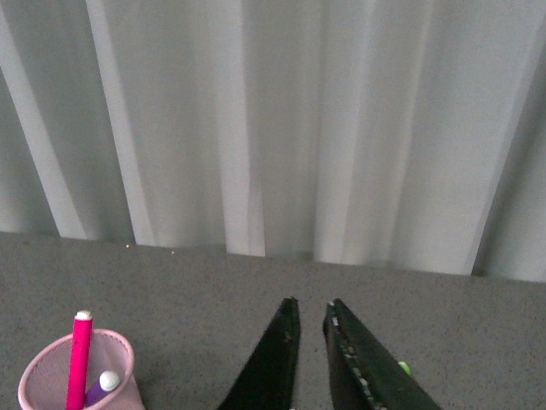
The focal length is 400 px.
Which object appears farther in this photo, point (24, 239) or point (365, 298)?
point (24, 239)

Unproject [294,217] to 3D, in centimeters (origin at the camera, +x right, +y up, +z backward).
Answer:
(3.4, -2.0, -62.4)

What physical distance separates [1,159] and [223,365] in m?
0.498

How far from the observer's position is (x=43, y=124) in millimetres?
558

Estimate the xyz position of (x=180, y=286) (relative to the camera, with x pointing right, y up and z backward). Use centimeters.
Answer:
(-13.2, -11.7, -55.6)

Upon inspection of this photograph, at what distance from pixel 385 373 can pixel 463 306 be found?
51.6cm

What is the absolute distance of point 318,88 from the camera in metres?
0.515

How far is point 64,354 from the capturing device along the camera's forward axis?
1.118 ft

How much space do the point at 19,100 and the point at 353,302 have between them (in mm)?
538

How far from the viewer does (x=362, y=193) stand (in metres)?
0.556

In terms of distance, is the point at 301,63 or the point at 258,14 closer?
the point at 258,14

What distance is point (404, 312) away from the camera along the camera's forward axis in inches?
20.06

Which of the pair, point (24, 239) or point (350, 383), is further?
point (24, 239)

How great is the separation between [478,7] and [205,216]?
464 millimetres

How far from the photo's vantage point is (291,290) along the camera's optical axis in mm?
547

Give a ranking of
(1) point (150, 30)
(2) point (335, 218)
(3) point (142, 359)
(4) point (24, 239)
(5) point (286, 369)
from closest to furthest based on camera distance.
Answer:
(5) point (286, 369)
(3) point (142, 359)
(1) point (150, 30)
(2) point (335, 218)
(4) point (24, 239)

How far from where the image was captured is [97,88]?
56.1cm

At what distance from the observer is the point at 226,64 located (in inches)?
19.14

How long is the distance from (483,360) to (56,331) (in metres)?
0.513

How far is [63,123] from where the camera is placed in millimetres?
574

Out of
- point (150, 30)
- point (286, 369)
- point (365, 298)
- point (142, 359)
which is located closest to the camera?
point (286, 369)

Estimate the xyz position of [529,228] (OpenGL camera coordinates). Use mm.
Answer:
(352, -32, -537)

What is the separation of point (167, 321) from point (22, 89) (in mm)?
370
